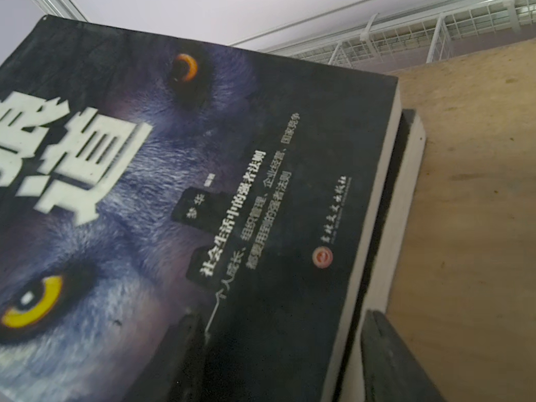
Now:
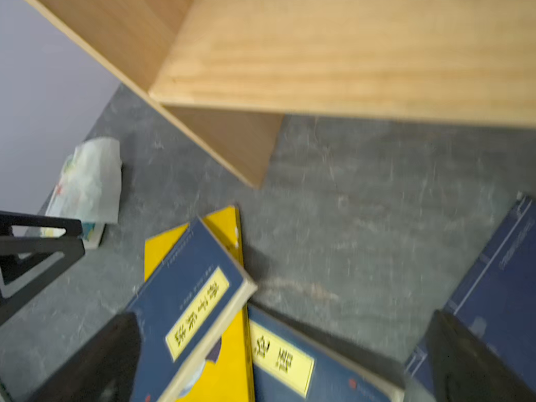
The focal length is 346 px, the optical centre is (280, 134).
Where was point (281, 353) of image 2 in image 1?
out of view
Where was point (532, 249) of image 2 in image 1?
out of view
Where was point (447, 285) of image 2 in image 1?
out of view
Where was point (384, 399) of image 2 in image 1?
out of view
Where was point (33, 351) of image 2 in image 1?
out of view
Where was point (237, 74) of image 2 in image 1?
out of view
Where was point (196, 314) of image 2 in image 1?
out of view
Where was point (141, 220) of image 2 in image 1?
out of view
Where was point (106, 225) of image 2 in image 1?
out of view
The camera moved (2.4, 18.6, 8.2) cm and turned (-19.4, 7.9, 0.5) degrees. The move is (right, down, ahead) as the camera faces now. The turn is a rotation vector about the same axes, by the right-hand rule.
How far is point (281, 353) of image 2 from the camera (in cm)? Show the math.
Same point in image 1: out of view, so can't triangulate
Depth ≈ 34.8 cm
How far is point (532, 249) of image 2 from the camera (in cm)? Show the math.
Same point in image 1: out of view, so can't triangulate
Depth ≈ 30.2 cm
